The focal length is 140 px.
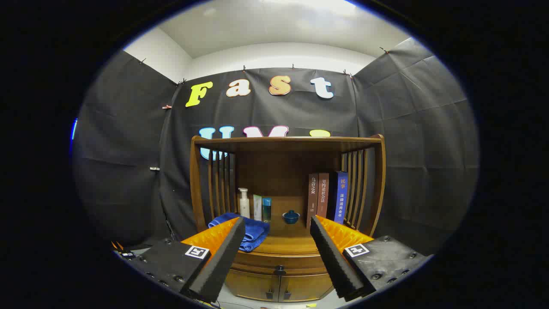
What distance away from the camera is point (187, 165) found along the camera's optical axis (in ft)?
3.564

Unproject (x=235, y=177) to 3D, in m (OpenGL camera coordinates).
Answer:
(-0.218, -0.101, -0.689)

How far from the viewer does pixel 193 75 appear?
1.236m

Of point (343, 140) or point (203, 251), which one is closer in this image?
point (203, 251)

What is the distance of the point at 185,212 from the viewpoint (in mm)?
1081

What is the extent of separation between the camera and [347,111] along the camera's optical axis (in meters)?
1.114

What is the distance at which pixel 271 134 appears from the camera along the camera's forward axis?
1.116 m

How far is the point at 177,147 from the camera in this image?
108.5 cm

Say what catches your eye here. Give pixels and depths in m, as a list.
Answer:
- countertop (291, 242): 0.405 m
- wooden cabinet (287, 189): 0.685 m

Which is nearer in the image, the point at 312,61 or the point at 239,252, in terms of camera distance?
the point at 239,252

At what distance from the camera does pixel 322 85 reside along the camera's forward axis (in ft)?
3.842

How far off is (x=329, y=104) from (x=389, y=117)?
22.53 inches

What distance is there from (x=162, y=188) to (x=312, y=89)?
6.131ft

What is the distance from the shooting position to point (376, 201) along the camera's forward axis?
0.309 m

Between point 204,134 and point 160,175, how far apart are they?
2.227 feet

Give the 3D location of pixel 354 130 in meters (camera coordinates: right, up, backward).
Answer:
(0.669, 0.298, -1.083)

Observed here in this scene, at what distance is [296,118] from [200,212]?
1.043 m

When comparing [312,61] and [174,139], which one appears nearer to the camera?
[174,139]
